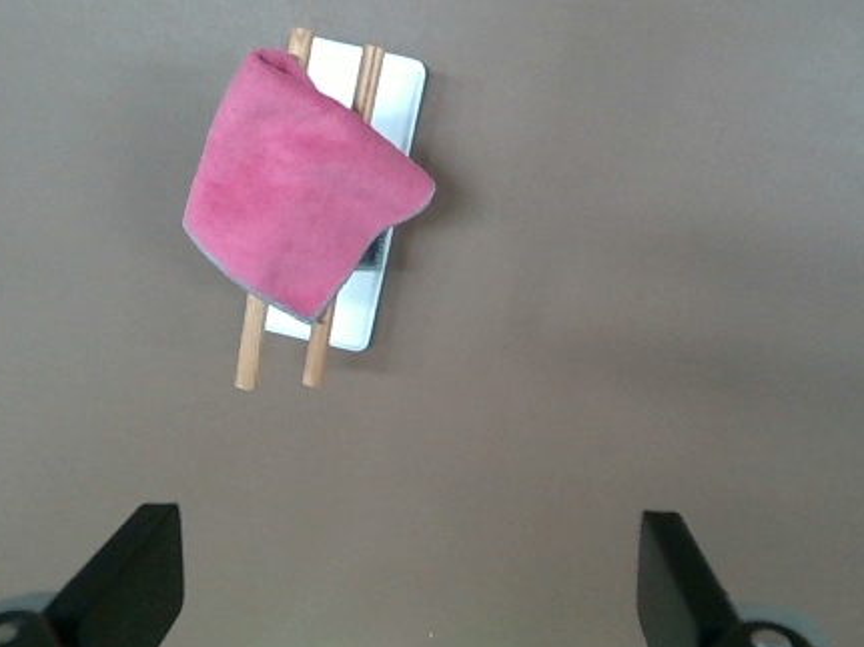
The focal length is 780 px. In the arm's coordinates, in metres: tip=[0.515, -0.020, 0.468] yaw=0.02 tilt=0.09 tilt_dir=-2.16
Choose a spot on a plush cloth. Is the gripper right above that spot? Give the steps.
Plush cloth: at (301, 183)
Spot straight below the gripper: (477, 245)
Error right in the picture ≈ -0.105 m
Error up in the picture ≈ 0.060 m
Picture right, in the arm's axes = (cos(yaw), sin(yaw)) = (cos(0.02), sin(0.02)) = (1.000, 0.020)
Picture up, in the arm's axes = (-sin(yaw), cos(yaw)) = (-0.020, 1.000)
Move = error right × picture right + error up × picture up = -0.105 × (1.000, 0.020) + 0.060 × (-0.020, 1.000) = (-0.106, 0.058) m
Goal = tip + move = (0.515, -0.020) + (-0.106, 0.058) = (0.409, 0.038) m
Distance to move = √((-0.106)² + 0.058²) = 0.121 m
Lined up (within 0.02 m)? 0.121 ≥ 0.02, so no
